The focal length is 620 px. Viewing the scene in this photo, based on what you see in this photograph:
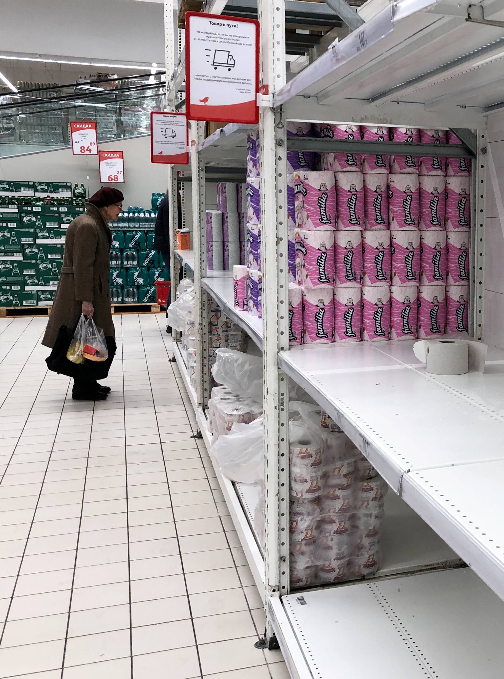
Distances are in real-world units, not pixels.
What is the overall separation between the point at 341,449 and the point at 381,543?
1.58ft

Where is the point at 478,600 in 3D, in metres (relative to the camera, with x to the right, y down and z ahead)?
(0.74, 0.85, 2.02)

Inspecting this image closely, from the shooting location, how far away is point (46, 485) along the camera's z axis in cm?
344

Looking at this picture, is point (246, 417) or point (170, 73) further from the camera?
point (170, 73)

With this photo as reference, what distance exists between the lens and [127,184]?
1070 centimetres

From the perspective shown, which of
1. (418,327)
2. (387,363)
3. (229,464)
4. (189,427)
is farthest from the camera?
(189,427)

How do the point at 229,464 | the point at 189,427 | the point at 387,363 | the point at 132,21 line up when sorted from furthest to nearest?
the point at 132,21 → the point at 189,427 → the point at 229,464 → the point at 387,363

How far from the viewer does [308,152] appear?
220cm

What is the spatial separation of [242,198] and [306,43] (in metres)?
1.08

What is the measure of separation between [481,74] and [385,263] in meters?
0.71

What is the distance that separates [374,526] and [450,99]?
1448 mm

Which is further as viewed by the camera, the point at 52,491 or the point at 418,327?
the point at 52,491

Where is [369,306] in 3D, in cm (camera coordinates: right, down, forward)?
(41, -12, 216)

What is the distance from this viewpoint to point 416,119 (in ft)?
6.43

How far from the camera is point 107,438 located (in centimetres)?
417

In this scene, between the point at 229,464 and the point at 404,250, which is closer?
the point at 404,250

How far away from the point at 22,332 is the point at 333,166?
264 inches

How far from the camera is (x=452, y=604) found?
2014mm

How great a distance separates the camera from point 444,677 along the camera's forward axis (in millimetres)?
1678

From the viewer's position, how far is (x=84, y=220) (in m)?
4.71

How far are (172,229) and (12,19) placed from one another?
5383mm

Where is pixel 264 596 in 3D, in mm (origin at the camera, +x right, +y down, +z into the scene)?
(43, 901, 2166)

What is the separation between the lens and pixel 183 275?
619cm
